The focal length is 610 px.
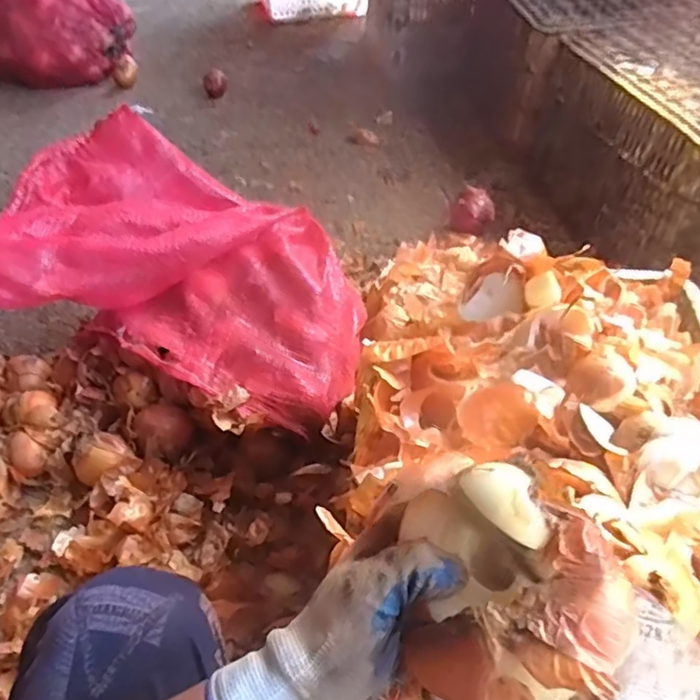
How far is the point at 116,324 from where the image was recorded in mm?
914

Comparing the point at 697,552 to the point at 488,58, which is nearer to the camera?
the point at 697,552

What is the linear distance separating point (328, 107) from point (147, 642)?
178.9 cm

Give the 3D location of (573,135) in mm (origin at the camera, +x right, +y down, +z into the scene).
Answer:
(447, -422, 1378)

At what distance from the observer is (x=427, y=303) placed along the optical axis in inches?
26.75

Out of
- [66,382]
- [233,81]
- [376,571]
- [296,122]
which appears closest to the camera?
[376,571]

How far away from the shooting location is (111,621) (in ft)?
1.101

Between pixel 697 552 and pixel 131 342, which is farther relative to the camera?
pixel 131 342

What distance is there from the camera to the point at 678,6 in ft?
4.901

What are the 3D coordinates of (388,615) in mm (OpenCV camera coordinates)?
(18, 125, 275)

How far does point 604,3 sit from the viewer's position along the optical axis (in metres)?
1.533

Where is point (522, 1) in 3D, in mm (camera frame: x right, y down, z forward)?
(375, -765, 1555)

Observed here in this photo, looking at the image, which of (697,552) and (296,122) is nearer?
(697,552)

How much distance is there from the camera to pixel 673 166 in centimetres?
109.2

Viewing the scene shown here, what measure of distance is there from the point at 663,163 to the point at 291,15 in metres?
1.846

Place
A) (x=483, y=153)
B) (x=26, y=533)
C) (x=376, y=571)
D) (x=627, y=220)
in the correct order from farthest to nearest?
(x=483, y=153) → (x=627, y=220) → (x=26, y=533) → (x=376, y=571)

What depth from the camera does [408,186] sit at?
1.578m

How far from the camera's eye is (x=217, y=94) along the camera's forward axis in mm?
1960

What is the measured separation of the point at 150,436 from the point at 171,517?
0.492 feet

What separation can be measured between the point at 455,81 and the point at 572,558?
1832mm

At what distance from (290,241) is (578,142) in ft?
2.372

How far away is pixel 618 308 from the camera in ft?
2.211

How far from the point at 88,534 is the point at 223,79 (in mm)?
1583
